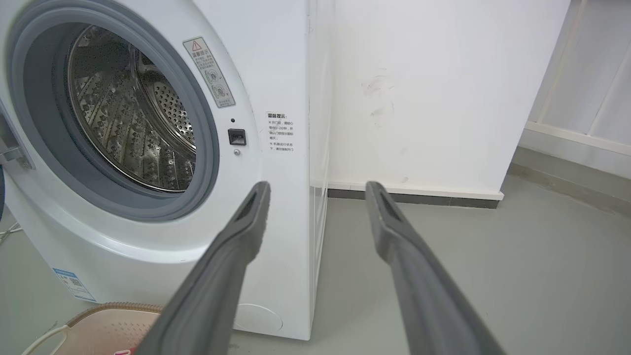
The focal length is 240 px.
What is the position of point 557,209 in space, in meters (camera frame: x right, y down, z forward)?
(0.990, 0.143, 0.950)

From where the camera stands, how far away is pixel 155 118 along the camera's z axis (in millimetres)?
761

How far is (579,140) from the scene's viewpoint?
114.5 centimetres

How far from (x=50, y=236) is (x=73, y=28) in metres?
0.411

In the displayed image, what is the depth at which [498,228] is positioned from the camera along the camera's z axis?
0.863 m

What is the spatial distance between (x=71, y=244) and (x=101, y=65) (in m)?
0.394

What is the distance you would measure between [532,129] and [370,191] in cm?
163.9

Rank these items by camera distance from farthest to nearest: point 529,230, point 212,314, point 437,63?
1. point 529,230
2. point 437,63
3. point 212,314

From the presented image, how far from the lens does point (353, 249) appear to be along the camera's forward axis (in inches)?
31.31

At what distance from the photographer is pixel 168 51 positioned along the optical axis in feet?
0.943

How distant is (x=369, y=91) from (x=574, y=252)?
86.1cm

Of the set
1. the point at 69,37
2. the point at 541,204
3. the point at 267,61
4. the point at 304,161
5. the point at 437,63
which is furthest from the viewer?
the point at 541,204

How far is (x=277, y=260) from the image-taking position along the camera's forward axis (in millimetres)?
410

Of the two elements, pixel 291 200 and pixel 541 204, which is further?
pixel 541 204

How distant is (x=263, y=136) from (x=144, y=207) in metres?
0.294

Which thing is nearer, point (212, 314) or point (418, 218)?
point (212, 314)

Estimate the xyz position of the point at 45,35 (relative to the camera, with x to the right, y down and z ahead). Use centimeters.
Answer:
(-36.8, -19.1, 31.1)

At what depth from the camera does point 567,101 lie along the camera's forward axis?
1.108 m

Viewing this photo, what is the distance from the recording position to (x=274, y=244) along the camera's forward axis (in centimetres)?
39.2

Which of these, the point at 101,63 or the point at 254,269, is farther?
the point at 101,63

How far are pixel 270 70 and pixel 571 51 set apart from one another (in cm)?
146.3

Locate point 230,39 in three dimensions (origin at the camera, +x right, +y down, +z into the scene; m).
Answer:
(-0.087, -0.142, 0.255)

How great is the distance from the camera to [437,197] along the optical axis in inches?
38.20
